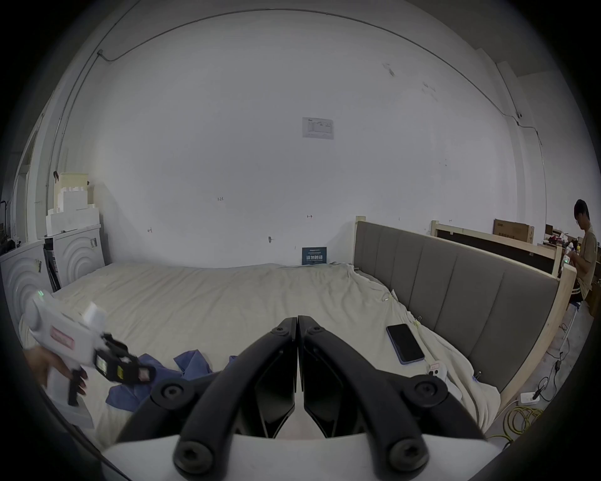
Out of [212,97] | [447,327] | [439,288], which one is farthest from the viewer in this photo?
[212,97]

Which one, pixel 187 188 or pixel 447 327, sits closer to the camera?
pixel 447 327

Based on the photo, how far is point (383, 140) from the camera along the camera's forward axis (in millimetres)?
1160

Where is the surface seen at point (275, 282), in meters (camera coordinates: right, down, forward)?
(-0.130, 0.216, 0.901)

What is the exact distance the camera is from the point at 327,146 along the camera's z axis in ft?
3.69

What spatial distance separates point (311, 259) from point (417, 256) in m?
0.79

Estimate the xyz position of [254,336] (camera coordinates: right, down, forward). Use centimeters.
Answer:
(-14.5, 30.0, 49.7)

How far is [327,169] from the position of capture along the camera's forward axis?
1.16m

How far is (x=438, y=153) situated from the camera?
48.46 inches

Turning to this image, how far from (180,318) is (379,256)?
0.92m

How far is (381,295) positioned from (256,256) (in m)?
0.84

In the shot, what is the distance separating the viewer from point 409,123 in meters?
1.15

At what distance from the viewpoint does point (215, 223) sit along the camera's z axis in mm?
1130

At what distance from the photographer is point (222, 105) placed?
0.96 meters

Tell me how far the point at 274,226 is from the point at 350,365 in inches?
45.58

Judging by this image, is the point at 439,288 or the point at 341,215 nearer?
the point at 439,288

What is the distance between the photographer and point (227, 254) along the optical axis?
1.18 meters

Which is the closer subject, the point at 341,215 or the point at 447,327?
the point at 447,327

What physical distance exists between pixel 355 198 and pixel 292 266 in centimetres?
65.3

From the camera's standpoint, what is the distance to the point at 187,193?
106.2 cm

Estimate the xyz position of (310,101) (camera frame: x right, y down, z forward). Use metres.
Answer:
(0.066, -1.016, 1.038)

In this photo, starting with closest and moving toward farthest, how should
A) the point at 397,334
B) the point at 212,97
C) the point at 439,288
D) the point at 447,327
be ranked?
the point at 447,327 < the point at 439,288 < the point at 397,334 < the point at 212,97

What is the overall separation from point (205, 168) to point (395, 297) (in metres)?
1.34
